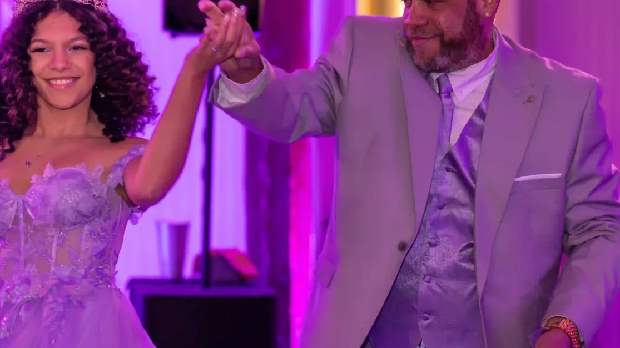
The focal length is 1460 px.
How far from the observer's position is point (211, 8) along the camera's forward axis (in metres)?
2.35

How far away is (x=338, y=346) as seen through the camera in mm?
2761

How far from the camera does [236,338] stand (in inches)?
209

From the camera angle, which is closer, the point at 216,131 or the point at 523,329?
the point at 523,329

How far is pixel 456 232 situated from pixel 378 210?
6.2 inches

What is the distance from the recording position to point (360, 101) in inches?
113

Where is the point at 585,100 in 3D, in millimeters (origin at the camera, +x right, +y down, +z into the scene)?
(538, -143, 2886)

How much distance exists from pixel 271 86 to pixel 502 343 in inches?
26.4

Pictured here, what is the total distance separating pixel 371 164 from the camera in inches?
111

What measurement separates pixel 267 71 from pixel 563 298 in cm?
69

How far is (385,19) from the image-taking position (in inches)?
119

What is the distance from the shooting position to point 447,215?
110 inches

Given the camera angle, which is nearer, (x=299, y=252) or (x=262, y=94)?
(x=262, y=94)

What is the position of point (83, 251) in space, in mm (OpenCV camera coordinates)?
(-423, 145, 2702)

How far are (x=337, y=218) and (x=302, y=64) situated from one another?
324cm

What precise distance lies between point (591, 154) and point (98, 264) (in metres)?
0.99

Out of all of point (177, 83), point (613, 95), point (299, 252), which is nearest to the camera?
point (177, 83)

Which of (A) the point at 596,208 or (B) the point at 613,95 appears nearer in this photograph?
(A) the point at 596,208

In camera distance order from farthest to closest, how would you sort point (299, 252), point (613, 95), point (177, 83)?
point (613, 95) > point (299, 252) > point (177, 83)

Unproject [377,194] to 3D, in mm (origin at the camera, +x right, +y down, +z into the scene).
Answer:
(127, 39, 2777)

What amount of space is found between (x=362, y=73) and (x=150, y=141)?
0.47 meters

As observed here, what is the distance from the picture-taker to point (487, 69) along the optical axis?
9.47ft

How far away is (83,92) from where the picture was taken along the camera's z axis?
282 centimetres
